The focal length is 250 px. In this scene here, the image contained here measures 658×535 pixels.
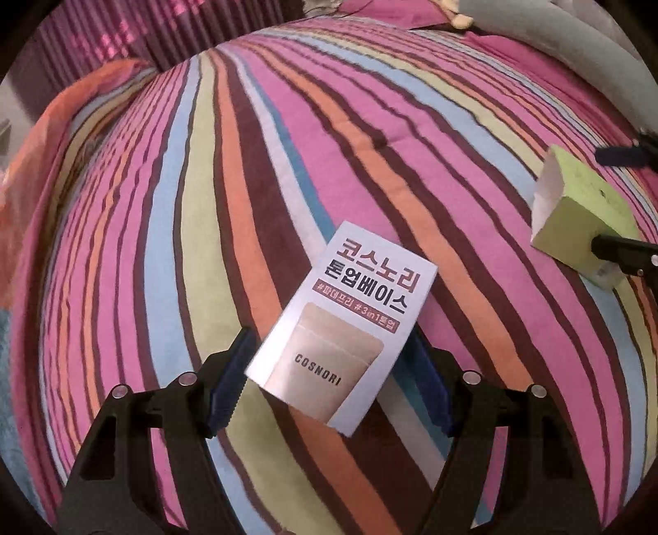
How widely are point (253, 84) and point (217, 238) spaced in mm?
266

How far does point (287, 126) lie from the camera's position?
0.657ft

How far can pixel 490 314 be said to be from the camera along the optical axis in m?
0.11

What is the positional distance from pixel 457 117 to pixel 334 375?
23.5 cm

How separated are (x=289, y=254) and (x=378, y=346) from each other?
76mm

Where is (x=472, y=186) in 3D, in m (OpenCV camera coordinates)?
(0.098, -0.056, 0.147)

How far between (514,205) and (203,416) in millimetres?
203

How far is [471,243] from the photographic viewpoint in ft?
0.42

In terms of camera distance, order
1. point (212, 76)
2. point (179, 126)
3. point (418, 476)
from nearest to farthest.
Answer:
1. point (418, 476)
2. point (179, 126)
3. point (212, 76)

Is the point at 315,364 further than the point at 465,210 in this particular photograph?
No

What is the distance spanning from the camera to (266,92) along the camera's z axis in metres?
0.25

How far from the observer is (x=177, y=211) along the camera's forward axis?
0.17 meters

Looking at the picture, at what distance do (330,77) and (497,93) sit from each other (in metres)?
0.22

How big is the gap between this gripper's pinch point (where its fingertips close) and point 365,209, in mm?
75

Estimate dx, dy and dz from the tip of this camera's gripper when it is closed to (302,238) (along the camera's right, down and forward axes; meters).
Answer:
(-0.014, -0.052, 0.013)

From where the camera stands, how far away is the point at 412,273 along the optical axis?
97mm

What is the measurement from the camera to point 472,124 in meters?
0.18

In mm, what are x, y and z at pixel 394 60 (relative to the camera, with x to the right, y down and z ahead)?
(96, -301, 266)

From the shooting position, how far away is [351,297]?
9.4 cm

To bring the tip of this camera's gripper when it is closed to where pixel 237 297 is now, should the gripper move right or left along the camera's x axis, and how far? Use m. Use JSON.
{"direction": "left", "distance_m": 0.050}

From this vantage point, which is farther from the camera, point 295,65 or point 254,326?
point 295,65

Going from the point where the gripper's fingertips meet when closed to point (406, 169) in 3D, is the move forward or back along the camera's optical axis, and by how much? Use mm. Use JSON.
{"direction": "forward", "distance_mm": 28}

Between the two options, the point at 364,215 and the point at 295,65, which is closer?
the point at 364,215

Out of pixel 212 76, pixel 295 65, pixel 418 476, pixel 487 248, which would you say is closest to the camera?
pixel 418 476

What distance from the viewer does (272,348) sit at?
88mm

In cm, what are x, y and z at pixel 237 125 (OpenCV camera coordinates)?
(-9.3, -14.5, 21.7)

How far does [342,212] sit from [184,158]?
18.0 centimetres
